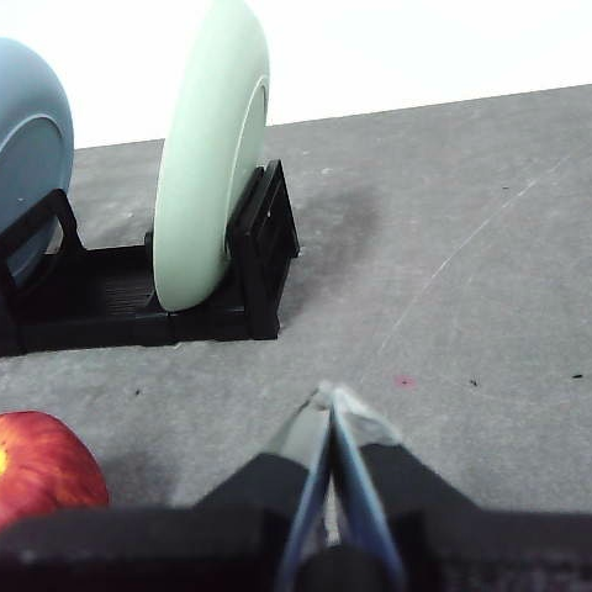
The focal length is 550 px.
<question>From the tips of the fingers, how far is it to the light blue plate at [0, 148]? Give it in metres.</question>
<answer>0.303 meters.</answer>
<question>How much should the end effector move right or left, up or down, and forward or back to get to the apple at [17, 465]? Give it in metres.</question>
<answer>Left by 0.119 meters, down by 0.065 meters, forward by 0.059 meters.</answer>
